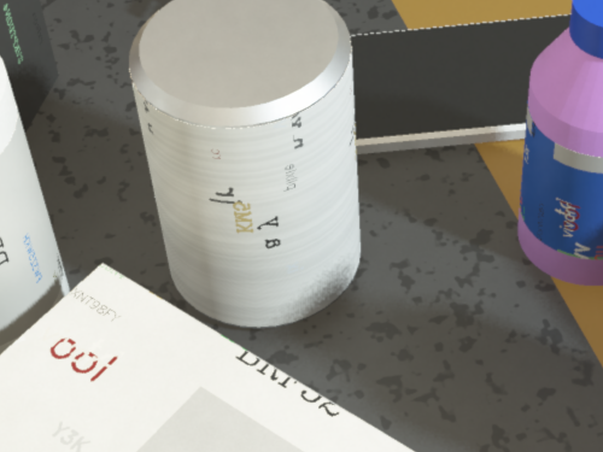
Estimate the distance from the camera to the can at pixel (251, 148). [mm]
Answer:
430 millimetres
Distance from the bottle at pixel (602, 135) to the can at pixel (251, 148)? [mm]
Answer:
118 millimetres
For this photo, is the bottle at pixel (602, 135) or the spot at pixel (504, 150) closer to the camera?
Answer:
The bottle at pixel (602, 135)
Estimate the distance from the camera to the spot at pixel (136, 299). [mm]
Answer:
464 millimetres
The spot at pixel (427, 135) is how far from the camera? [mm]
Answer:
556 millimetres
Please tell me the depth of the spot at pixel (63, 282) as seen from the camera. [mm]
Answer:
507 millimetres
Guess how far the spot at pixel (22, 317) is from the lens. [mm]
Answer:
483 millimetres
